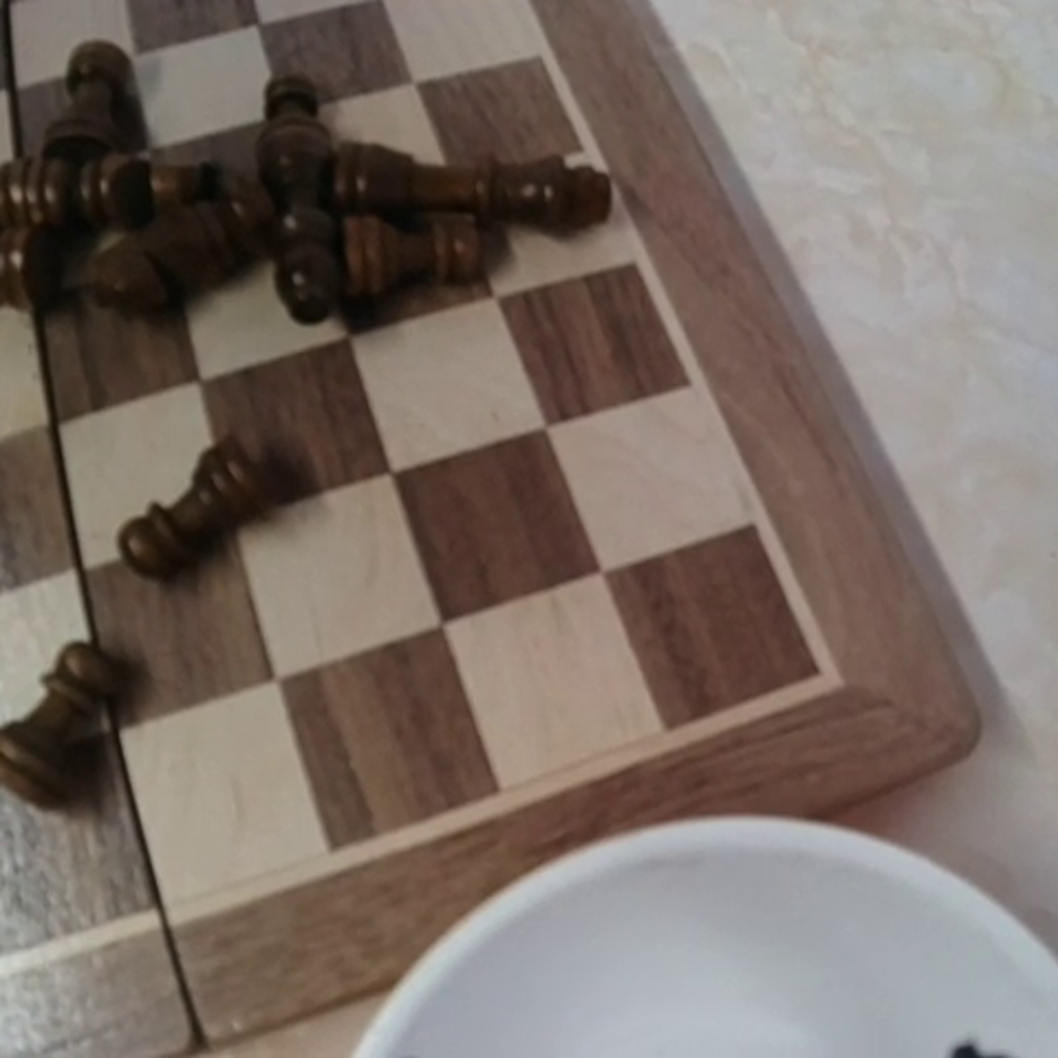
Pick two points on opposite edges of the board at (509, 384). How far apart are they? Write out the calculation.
Actual span ~ 14.3 cm
Endpoints: (76, 538), (774, 291)
Span in the image = sqrt((774 - 76)**2 + (538 - 291)**2) = 740 px
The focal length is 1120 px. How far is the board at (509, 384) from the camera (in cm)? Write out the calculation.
Depth = focal length * actual span / span in the image = 1120 * 14.3 / 740 = 21.6 cm
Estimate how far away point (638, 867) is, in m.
0.152
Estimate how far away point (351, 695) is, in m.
0.185
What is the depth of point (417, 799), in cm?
18.0
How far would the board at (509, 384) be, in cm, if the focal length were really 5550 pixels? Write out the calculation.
Depth = focal length * actual span / span in the image = 5550 * 14.3 / 740 = 107.2 cm
